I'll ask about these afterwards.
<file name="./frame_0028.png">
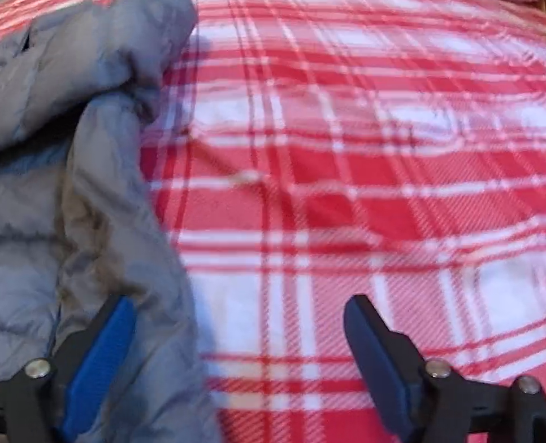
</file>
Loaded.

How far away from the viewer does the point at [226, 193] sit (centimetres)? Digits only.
19.2
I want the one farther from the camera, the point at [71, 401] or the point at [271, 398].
point at [271, 398]
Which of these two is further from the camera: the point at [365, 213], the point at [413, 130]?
point at [413, 130]
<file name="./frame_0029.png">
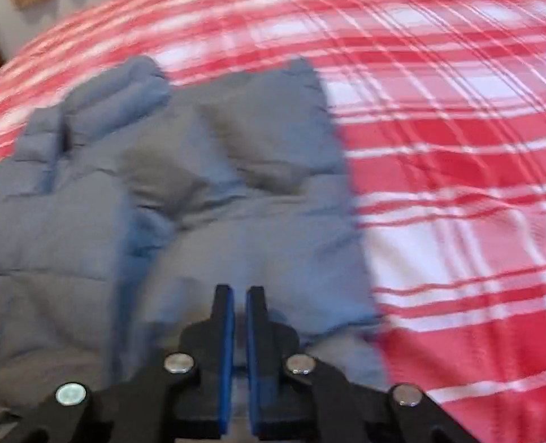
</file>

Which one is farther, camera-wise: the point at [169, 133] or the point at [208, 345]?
point at [169, 133]
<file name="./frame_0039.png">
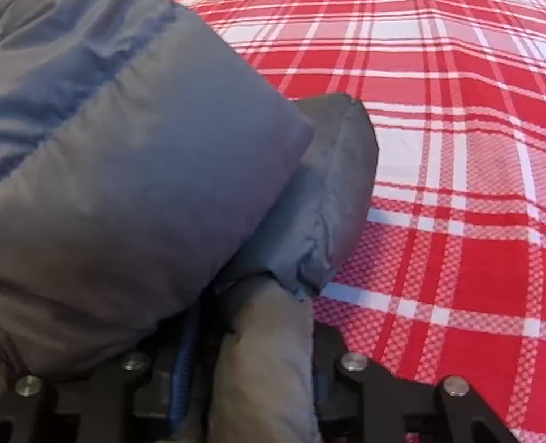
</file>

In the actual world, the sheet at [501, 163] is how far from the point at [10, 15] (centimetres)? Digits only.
20.2
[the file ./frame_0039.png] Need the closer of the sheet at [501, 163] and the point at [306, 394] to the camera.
point at [306, 394]
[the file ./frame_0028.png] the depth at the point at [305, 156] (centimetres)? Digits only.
21.1
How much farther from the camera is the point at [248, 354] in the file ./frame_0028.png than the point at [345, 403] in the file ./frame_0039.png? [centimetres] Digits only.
6.7
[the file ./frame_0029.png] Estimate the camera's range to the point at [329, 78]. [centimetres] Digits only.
28.5
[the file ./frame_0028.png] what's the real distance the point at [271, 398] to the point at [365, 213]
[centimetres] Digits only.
10.7
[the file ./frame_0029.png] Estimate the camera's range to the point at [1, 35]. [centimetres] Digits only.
143.9
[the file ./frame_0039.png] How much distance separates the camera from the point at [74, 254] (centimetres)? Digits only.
6.2
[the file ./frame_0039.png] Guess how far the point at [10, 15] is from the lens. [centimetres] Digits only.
6.2
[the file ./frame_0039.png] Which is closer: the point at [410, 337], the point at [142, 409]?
point at [142, 409]
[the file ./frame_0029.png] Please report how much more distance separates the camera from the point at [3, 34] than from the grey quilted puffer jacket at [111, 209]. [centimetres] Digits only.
126.2
